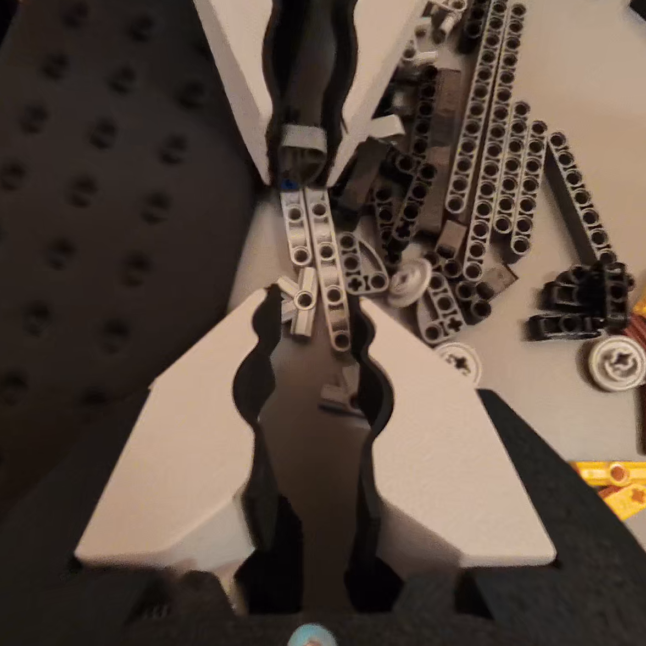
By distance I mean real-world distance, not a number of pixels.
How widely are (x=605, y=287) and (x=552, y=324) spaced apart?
2.0 centimetres

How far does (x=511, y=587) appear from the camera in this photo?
0.058 meters

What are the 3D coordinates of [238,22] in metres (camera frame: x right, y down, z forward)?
(-0.022, -0.078, 0.121)

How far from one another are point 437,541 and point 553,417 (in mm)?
105

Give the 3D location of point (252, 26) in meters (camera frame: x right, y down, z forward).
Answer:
(-0.018, -0.078, 0.122)

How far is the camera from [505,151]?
165 mm

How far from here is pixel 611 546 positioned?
6.3 centimetres

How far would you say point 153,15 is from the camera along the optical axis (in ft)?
0.533

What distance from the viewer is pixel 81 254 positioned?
0.139 meters

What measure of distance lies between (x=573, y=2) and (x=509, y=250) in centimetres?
12.2

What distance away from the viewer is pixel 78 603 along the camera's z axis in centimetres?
5.6

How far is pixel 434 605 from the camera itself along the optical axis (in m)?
0.055

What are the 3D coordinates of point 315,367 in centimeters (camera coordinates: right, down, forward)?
(-0.2, 1.6, 15.1)

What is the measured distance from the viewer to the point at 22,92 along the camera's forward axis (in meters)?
0.153

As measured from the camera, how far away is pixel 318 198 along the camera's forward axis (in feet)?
0.523

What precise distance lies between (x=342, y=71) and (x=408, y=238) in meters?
0.054

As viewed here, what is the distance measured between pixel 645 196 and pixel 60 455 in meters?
0.219
